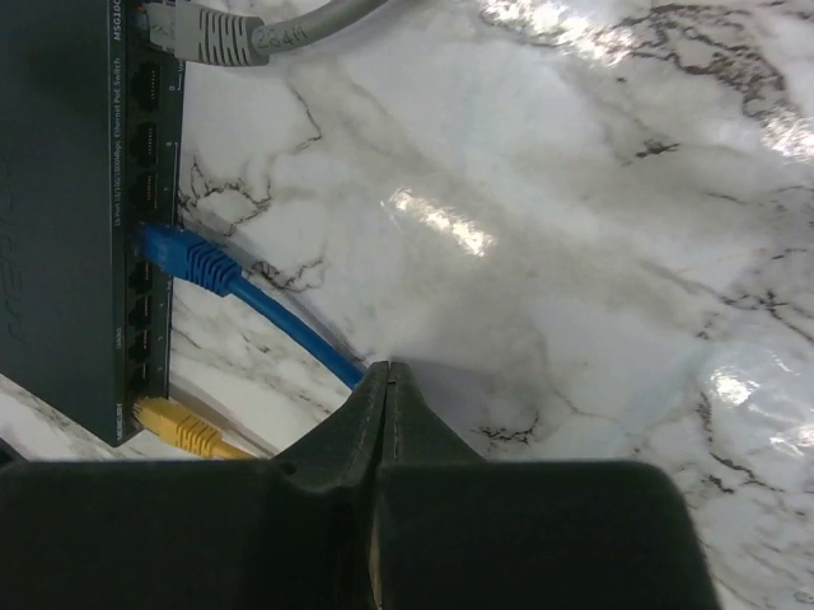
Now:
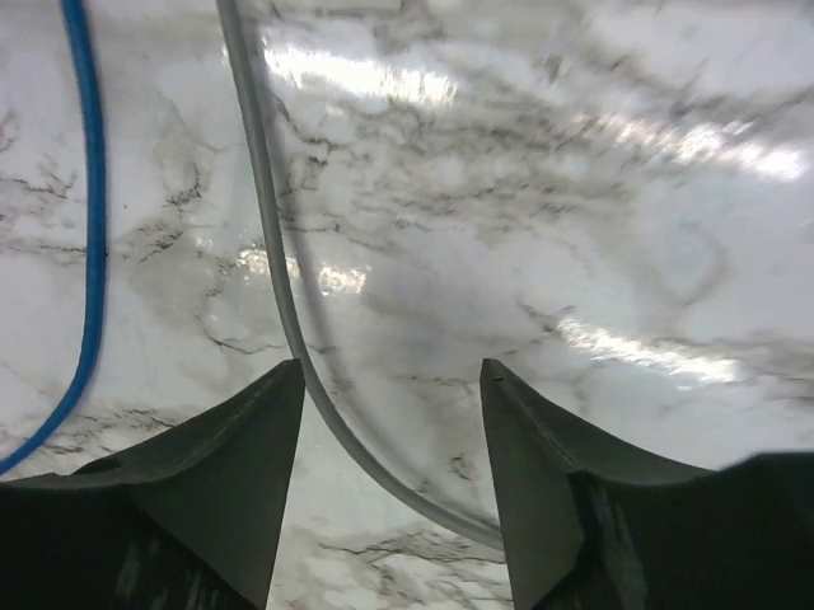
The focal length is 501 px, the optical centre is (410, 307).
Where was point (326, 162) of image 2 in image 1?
[732, 491]
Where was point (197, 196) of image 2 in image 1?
[524, 441]
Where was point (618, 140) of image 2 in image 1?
out of view
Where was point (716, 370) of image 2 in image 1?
out of view
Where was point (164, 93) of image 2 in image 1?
[538, 323]
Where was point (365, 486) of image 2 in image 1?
out of view
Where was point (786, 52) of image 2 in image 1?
out of view
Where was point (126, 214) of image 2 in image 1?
hidden
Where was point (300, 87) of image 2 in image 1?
[750, 401]
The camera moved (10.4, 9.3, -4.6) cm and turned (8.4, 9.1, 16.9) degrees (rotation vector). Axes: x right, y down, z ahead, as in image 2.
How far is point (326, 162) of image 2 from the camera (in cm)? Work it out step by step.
Match in image 1: (732, 491)
Lens distortion: small
Corrected for the turn = (732, 491) rotated by (-8.4, -9.1, -16.9) degrees = (689, 468)
Parallax in x = 689 - 326 = 363 px
Pixels from centre = 689 - 410 = 279 px
Depth = (focal length * move right - pixels from centre * move ahead) / parallax = (501 * 10.4 - 279 * (-4.6)) / 363 = (5210.4 - (-1283.4)) / 363 = 6493.8 / 363 = 17.9 cm
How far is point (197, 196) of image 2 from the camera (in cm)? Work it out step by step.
Match in image 1: (524, 441)
Lens distortion: small
Corrected for the turn = (524, 441) rotated by (-8.4, -9.1, -16.9) degrees = (492, 488)
Parallax in x = 492 - 197 = 295 px
Pixels from centre = 492 - 410 = 82 px
Depth = (focal length * move right - pixels from centre * move ahead) / parallax = (501 * 10.4 - 82 * (-4.6)) / 295 = (5210.4 - (-377.2)) / 295 = 5587.6 / 295 = 18.9 cm
